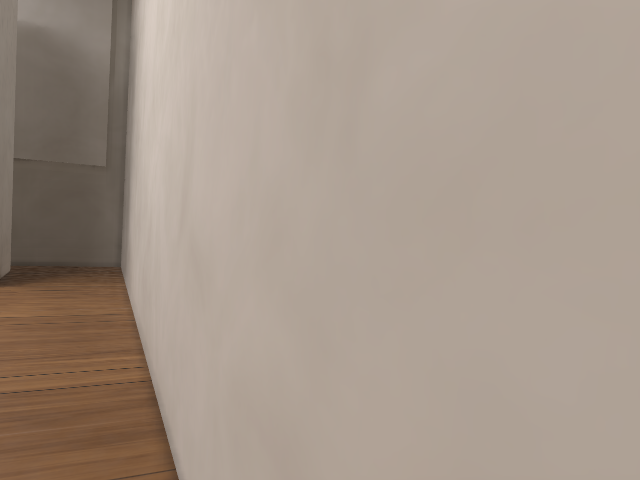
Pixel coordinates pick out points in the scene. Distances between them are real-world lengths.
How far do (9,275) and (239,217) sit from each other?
3.389 metres

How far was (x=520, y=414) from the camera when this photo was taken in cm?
20.8

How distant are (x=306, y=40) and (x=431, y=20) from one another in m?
0.199

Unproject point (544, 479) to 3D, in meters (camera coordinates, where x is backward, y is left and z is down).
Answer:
(-0.196, -0.093, 0.100)

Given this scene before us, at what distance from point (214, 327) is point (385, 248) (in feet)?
1.671

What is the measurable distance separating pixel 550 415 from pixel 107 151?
14.089ft

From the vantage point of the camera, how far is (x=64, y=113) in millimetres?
3761

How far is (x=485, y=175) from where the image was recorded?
0.761ft

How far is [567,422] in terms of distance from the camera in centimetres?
18.7

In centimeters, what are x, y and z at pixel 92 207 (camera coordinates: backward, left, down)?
(-395.1, 191.2, -27.3)

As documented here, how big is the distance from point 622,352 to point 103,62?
4394 mm

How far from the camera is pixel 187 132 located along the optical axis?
42.04 inches

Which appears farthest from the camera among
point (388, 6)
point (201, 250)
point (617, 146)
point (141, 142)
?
point (141, 142)

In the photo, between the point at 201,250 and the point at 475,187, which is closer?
the point at 475,187

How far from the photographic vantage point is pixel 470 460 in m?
0.234

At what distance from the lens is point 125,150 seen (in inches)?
158.31

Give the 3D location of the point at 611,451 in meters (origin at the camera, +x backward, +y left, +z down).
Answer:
(-0.171, -0.106, 0.077)

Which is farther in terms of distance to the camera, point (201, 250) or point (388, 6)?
point (201, 250)

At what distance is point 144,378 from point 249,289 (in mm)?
1167

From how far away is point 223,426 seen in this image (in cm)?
67.9

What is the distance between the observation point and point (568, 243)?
0.189 m

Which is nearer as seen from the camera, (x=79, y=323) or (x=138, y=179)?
(x=79, y=323)

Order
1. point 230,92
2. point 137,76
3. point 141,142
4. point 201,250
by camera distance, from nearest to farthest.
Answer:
point 230,92
point 201,250
point 141,142
point 137,76
